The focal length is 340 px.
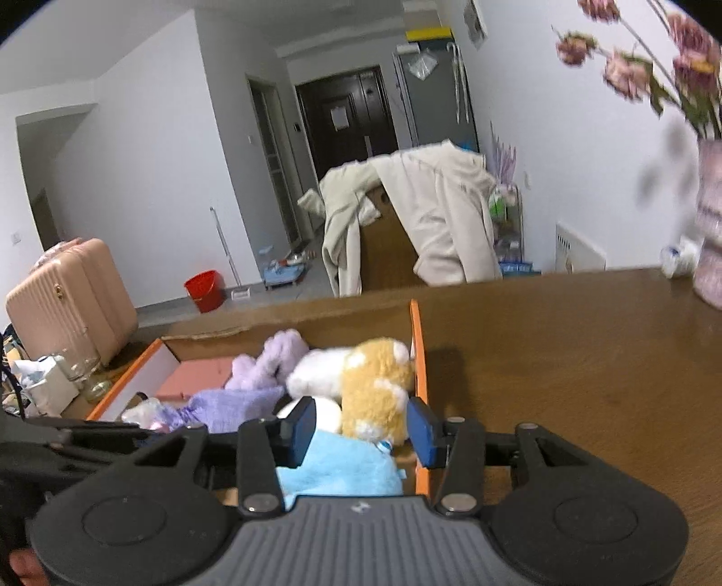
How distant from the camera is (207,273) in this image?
2.75 meters

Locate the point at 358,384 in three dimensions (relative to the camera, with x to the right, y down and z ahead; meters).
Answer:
(-0.003, 0.047, 0.262)

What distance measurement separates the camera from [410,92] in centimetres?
223.0

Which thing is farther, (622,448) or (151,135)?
(151,135)

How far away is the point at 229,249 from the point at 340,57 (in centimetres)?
304.8

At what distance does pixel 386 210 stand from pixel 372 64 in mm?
3888

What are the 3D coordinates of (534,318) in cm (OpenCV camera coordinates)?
(21.0, -0.8, 37.3)

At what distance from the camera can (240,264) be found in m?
2.74

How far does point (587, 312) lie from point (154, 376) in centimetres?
54.5

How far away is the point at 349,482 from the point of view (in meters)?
0.19

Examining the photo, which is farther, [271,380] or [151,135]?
[151,135]

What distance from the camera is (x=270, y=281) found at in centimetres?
276.7

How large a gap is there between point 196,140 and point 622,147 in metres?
2.79

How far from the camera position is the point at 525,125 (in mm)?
1224

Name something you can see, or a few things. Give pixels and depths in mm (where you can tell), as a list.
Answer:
- box (417,360): 241 mm
- pink suitcase (59,293)
- blue plush (342,466): 201 mm
- brown wooden table (563,360): 297 mm
- beige coat (419,216): 916 mm

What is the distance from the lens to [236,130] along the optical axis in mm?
2430

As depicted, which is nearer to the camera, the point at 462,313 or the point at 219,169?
the point at 462,313

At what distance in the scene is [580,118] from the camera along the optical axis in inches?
28.42
